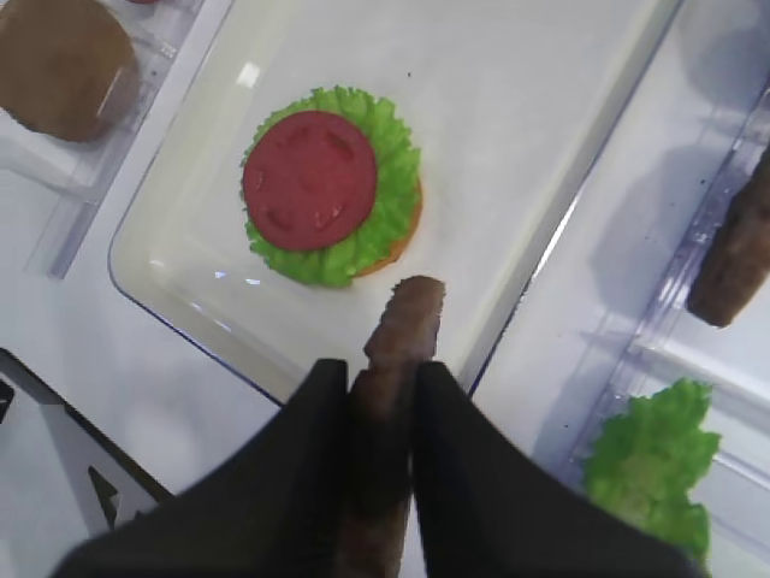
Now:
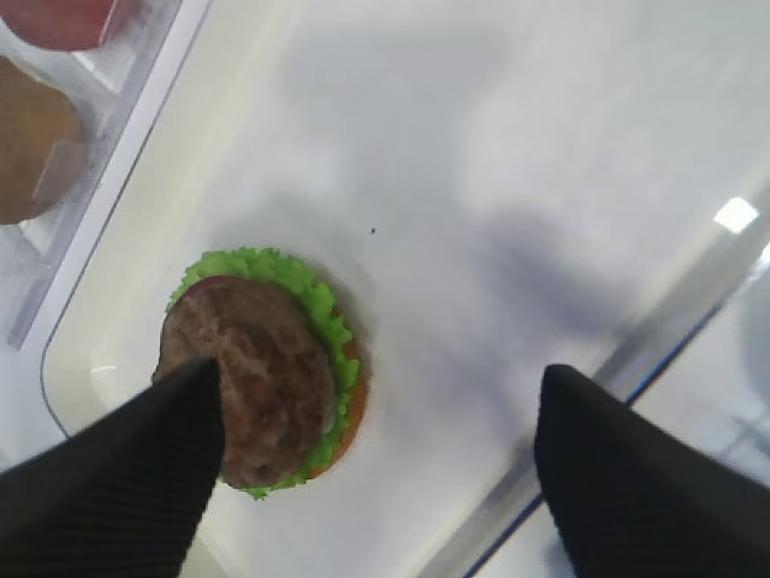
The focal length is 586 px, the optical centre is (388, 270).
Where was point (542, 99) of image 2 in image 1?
out of view
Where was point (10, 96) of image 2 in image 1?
[91, 21]
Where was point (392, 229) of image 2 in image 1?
[421, 66]
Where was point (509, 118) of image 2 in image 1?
out of view
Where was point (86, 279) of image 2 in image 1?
[153, 169]
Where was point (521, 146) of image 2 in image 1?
out of view
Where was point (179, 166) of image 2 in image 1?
[232, 71]
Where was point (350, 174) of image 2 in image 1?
[381, 38]
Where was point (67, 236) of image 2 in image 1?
[117, 162]
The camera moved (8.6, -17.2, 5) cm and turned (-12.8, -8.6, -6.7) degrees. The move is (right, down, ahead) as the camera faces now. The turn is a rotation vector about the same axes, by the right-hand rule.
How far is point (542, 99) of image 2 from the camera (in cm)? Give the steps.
Same point in image 1: out of view, so can't triangulate
Estimated depth ~ 22.6 cm
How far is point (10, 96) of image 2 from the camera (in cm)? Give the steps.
Same point in image 1: (91, 21)
Lens distortion: small
With the camera's turn undone = (91, 21) rotated by (12.8, 8.6, 6.7) degrees = (203, -162)
Disparity in y = -162 - 96 = -258 px
Pixels from centre = -162 - 270 = -432 px
Depth = (focal length * move down - pixels from centre * move ahead) / disparity = (586 * (-17.2) - (-432) * 5) / (-258) = (-10079.2 - (-2160)) / (-258) = -7919.2 / (-258) = 30.7 cm
